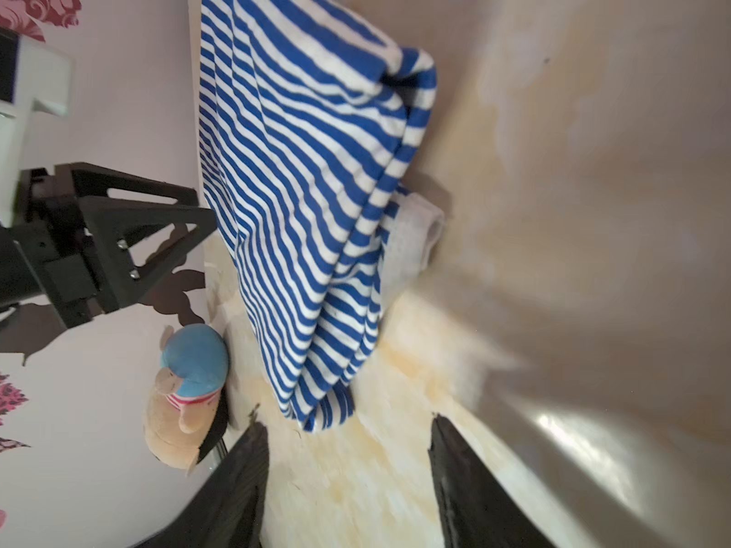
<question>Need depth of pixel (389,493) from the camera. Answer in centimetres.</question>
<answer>14.8</answer>
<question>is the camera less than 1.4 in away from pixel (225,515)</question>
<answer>Nope.</answer>
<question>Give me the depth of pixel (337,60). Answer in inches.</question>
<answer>3.1</answer>
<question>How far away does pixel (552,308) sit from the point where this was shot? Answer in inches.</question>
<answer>3.2</answer>
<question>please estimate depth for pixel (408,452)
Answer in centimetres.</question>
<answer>13.3</answer>
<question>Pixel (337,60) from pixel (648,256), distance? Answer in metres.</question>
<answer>0.082</answer>
